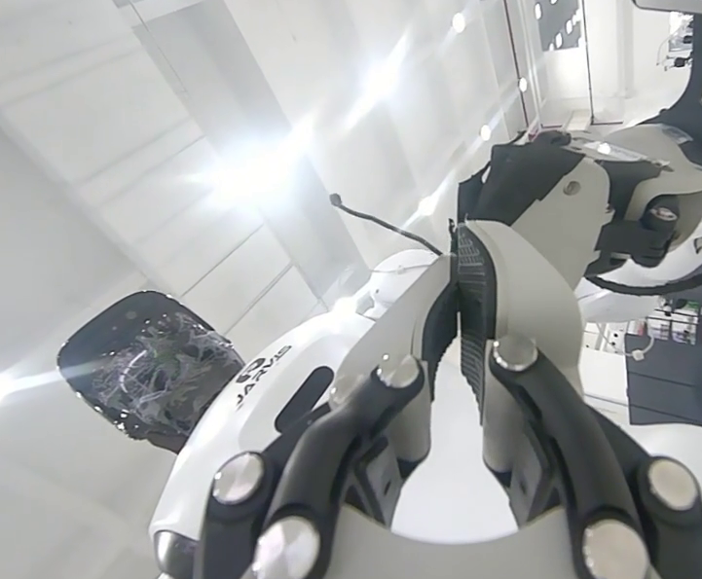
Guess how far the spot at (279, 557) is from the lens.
about 0.07m
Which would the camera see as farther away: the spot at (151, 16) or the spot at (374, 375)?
the spot at (151, 16)
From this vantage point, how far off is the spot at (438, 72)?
about 5.36m
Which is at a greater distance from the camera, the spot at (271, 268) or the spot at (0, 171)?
the spot at (271, 268)
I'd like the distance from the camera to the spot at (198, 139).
about 3.27m
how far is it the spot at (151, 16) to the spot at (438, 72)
about 3.45m
